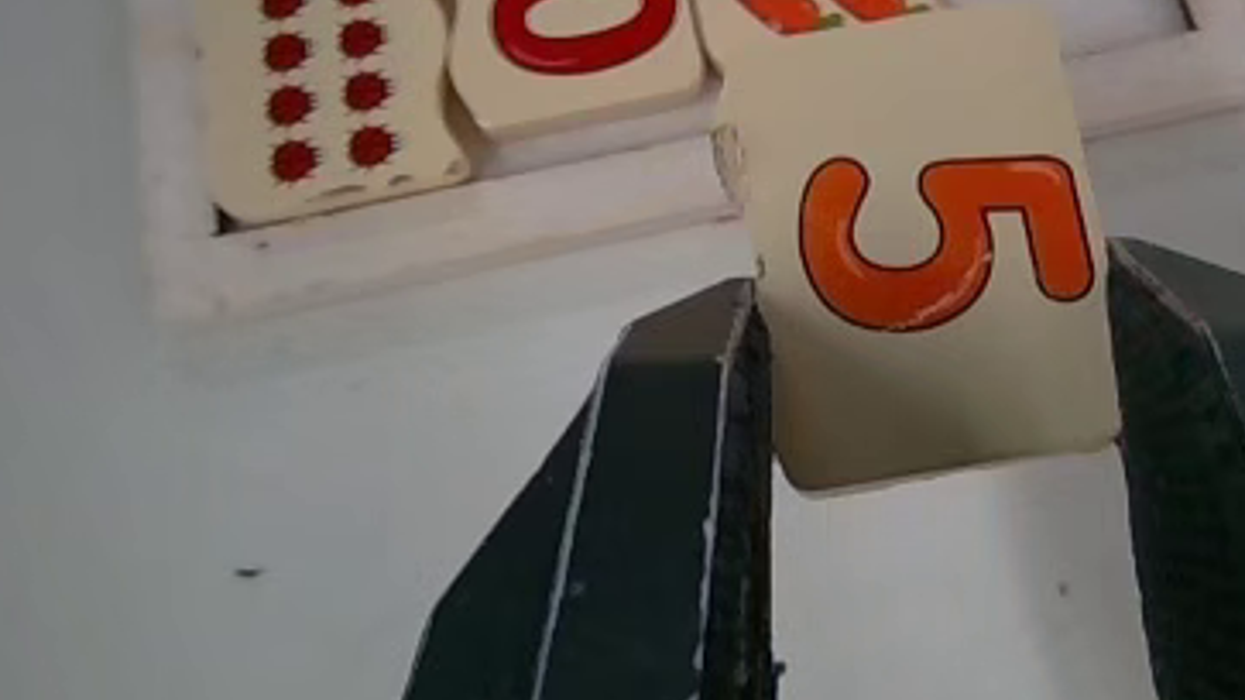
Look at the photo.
how wide the tile at [903, 159] is in centimetres? Format: JSON -> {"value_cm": 2.6}
